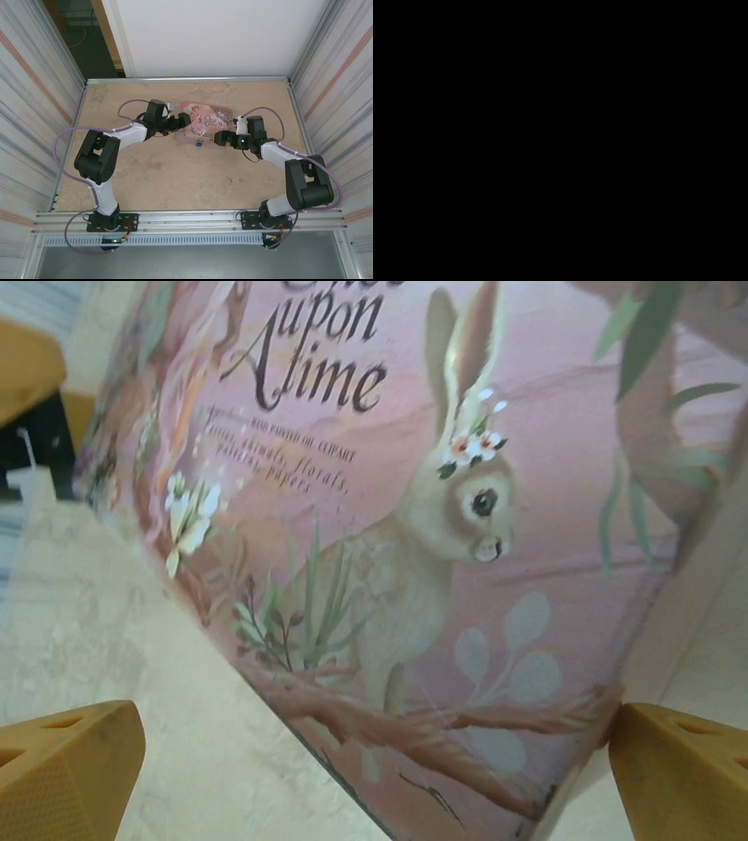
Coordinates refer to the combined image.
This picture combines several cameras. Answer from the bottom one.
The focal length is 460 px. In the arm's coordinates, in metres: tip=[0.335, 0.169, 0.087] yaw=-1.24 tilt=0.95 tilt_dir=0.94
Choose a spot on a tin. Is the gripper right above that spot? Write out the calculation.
Tin: pixel (467, 514)
Going straight down, the gripper lands at: (374, 723)
Gap right in the picture ≈ 0.030 m
Gap up in the picture ≈ 0.035 m
Picture right, in the arm's axes = (cos(yaw), sin(yaw)) = (cos(-1.24), sin(-1.24)) = (0.325, -0.946)
Picture up, in the arm's axes = (-sin(yaw), cos(yaw)) = (0.946, 0.325)
Move = gap right · picture right + gap up · picture up = 0.030 · (0.325, -0.946) + 0.035 · (0.946, 0.325) = (0.043, -0.017) m
New position = tip + move = (0.335, 0.169) + (0.043, -0.017) = (0.378, 0.152) m
Distance to move = √(0.043² + (-0.017)²) = 0.046 m
Lined up (within 0.02 m)? 0.046 ≥ 0.02, so no
